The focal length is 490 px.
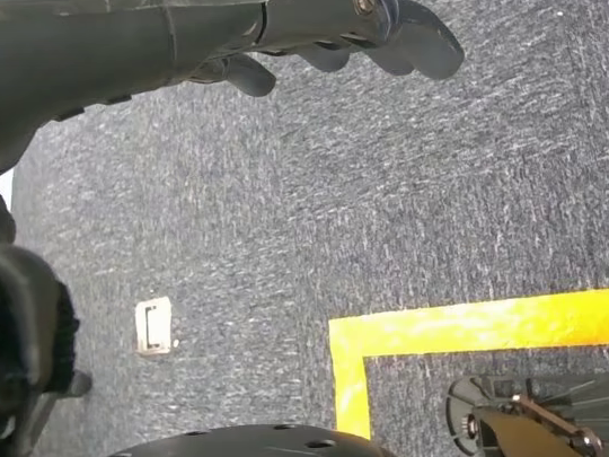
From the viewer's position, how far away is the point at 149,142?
1262 millimetres

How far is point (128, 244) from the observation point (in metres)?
1.307

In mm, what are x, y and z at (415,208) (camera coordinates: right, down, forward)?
(174, -32, 753)

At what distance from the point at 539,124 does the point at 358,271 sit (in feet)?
1.177

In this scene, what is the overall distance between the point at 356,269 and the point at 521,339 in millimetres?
285

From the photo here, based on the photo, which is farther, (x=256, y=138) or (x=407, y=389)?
(x=256, y=138)

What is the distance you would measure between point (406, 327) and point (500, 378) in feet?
0.515

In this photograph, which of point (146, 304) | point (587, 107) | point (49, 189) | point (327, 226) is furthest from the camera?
point (49, 189)

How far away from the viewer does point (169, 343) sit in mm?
1161

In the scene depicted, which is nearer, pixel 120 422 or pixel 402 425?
pixel 402 425

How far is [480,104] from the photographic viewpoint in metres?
0.694

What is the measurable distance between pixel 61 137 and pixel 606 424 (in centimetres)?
163.5

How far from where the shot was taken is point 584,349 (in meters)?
0.578

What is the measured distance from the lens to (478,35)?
70.5 centimetres

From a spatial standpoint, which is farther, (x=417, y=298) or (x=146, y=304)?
(x=146, y=304)

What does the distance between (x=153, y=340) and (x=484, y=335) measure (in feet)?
2.694

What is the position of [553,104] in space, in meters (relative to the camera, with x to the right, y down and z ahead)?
(0.332, -0.166, 0.626)

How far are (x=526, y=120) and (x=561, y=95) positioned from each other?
0.173 feet

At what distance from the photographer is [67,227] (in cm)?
154.9

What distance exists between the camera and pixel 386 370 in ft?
2.517

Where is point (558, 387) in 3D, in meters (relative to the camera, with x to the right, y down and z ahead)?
(0.319, 0.200, 0.590)

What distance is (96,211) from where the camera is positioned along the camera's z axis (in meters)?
1.434

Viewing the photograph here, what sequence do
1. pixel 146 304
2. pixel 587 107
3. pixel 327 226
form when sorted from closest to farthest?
pixel 587 107, pixel 327 226, pixel 146 304
